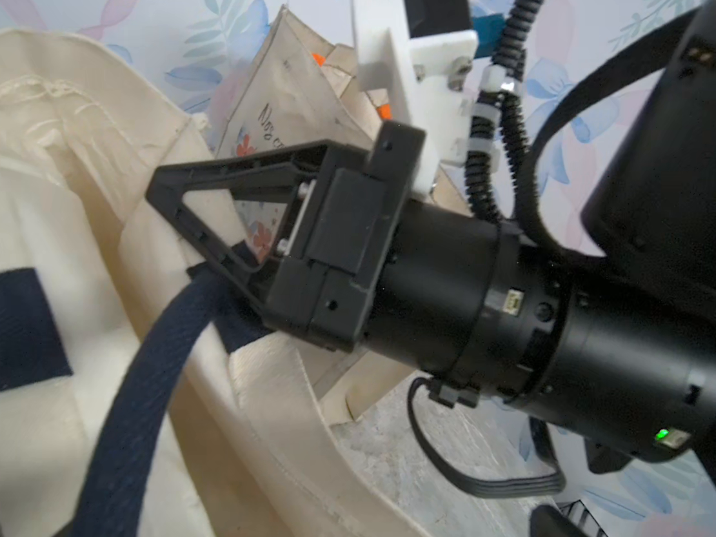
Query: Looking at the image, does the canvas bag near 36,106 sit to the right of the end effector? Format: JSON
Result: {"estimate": false}
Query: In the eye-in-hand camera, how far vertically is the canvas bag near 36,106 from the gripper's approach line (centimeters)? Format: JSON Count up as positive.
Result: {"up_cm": 6.5}
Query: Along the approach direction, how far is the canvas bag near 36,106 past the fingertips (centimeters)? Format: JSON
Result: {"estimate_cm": 13.4}
